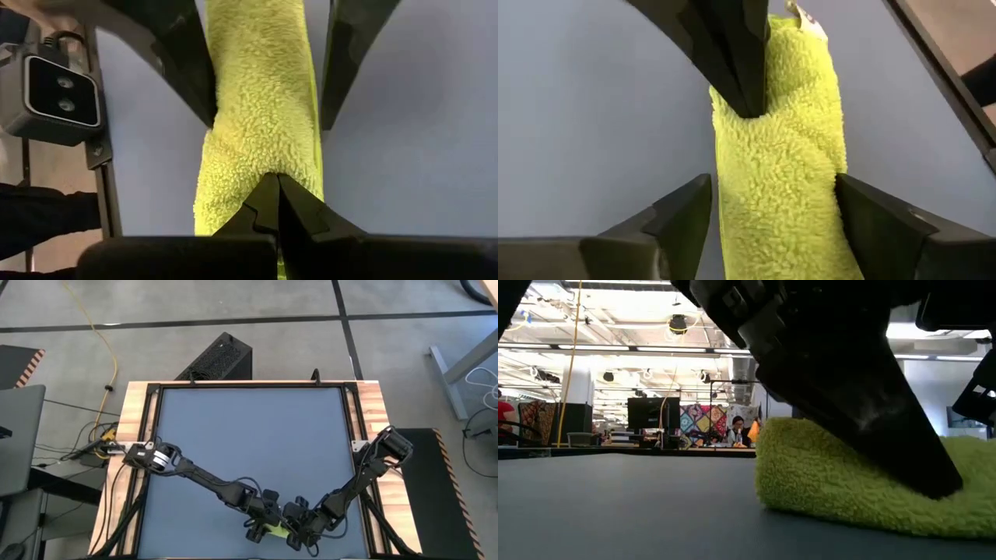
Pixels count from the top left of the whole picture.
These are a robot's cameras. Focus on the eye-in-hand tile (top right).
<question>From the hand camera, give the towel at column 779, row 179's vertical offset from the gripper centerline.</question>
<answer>0.7 centimeters up</answer>
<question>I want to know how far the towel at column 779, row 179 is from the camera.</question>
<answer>10.0 centimeters</answer>
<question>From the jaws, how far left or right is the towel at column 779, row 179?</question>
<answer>0.2 centimeters right</answer>
